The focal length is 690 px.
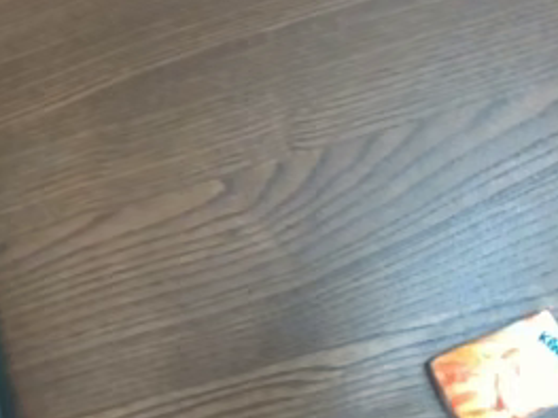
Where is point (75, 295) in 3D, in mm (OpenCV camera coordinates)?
(-128, 56, 443)

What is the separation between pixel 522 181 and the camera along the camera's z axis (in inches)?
16.38

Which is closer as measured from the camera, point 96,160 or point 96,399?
point 96,399

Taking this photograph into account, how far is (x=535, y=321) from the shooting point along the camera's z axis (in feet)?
1.216

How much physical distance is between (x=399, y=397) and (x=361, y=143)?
0.159m

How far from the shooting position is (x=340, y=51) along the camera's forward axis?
1.485 feet

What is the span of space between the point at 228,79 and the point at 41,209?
0.487 ft

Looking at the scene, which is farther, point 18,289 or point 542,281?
point 18,289

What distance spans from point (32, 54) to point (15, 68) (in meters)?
0.015

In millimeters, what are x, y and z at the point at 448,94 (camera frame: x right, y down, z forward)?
(108, -72, 435)

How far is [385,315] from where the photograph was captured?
0.411m

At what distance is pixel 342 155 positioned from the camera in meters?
0.437

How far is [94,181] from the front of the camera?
45.8 cm

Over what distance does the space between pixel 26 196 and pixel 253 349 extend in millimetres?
182

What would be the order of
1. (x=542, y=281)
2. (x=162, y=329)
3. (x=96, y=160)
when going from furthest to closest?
(x=96, y=160) → (x=162, y=329) → (x=542, y=281)

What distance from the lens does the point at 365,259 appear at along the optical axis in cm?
42.0

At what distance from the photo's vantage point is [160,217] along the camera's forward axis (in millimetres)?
446

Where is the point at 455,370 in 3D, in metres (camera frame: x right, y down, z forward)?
(0.098, 0.089, 0.373)

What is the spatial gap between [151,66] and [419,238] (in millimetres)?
210

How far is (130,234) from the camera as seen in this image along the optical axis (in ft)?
1.465

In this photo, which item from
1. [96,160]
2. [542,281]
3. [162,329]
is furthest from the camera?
[96,160]

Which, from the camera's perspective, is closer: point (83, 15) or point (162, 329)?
point (162, 329)
